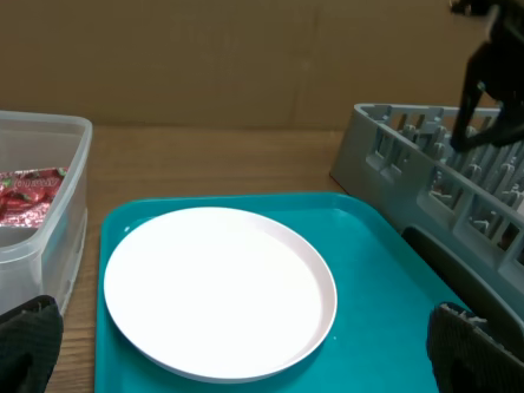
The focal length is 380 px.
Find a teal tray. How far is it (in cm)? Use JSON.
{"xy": [369, 358], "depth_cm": 29.0}
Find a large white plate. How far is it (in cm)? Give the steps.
Location: (220, 293)
Edges: (104, 295), (335, 295)
Size in pixels = 335 - 104 = 231 px
Real size ~ 18.4 cm
Depth = focal length * real size / size in pixels = 380 * 18.4 / 231 = 30.3 cm
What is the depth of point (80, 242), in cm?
33.7
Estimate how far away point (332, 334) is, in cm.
30.5
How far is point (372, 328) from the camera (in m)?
0.32
